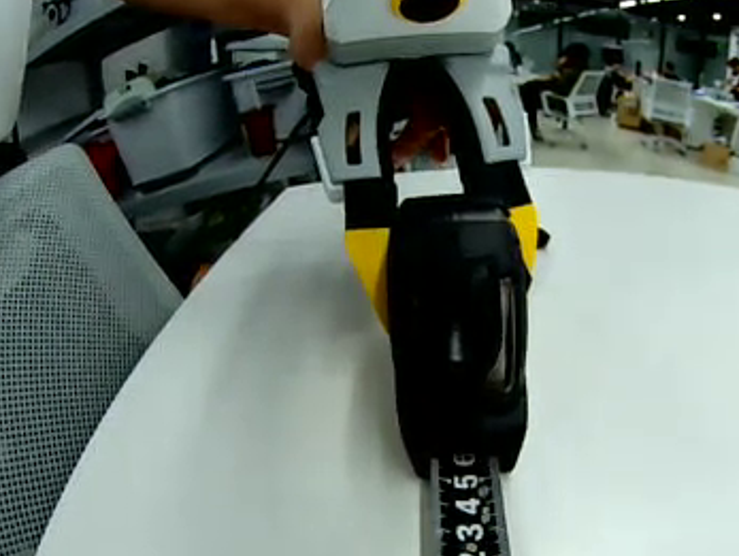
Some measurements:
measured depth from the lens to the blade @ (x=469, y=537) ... 11.5 centimeters
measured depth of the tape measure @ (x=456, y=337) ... 13.8 centimeters
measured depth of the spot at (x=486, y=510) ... 12.5 centimeters
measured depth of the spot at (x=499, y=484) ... 13.3 centimeters
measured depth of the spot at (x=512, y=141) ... 20.3 centimeters
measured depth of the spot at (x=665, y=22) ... 395.4 centimeters
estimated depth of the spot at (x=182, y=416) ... 21.1 centimeters
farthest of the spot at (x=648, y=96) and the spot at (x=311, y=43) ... the spot at (x=648, y=96)
